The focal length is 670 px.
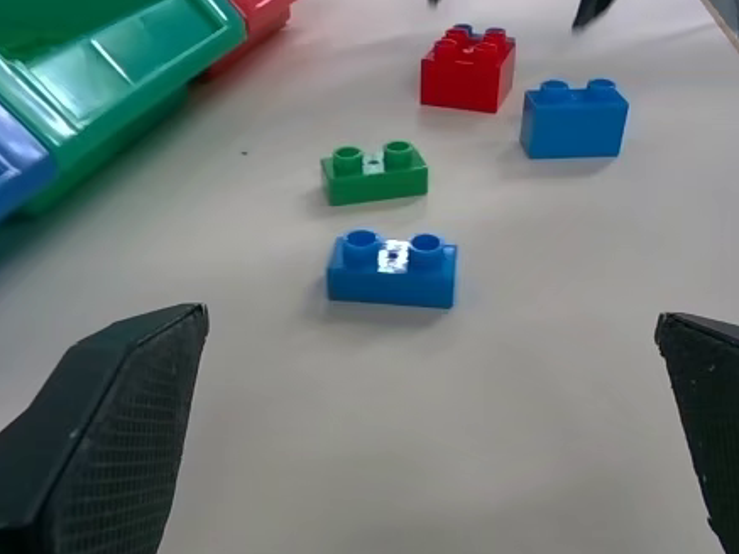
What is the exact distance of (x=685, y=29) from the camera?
13.20 inches

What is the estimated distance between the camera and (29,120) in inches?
6.86

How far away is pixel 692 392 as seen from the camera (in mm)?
92

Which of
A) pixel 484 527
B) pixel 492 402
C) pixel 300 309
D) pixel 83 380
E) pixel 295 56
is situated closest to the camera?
pixel 83 380

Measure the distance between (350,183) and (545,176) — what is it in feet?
0.220

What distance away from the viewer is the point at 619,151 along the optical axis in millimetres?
232

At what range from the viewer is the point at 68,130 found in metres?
0.183

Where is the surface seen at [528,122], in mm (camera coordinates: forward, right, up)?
(233, 56, 54)

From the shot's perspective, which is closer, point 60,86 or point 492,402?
point 492,402

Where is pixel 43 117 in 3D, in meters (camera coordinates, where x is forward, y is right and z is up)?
(0.178, -0.087, 0.042)

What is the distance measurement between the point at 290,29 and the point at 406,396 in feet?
0.910

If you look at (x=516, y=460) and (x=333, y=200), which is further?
(x=333, y=200)

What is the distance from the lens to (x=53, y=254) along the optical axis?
0.197 metres

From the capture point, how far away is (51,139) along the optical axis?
17.6 cm

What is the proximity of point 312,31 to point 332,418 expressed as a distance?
0.275 meters

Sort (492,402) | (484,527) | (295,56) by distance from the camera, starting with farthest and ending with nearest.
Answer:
(295,56)
(492,402)
(484,527)

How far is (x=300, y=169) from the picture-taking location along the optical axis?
23.5cm

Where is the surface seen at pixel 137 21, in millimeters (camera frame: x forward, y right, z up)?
(228, -79, 87)

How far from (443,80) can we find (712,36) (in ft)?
0.512

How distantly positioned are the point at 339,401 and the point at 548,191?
11.2cm

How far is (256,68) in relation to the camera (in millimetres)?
317

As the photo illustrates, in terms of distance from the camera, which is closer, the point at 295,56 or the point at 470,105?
the point at 470,105

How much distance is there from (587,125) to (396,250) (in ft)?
0.320
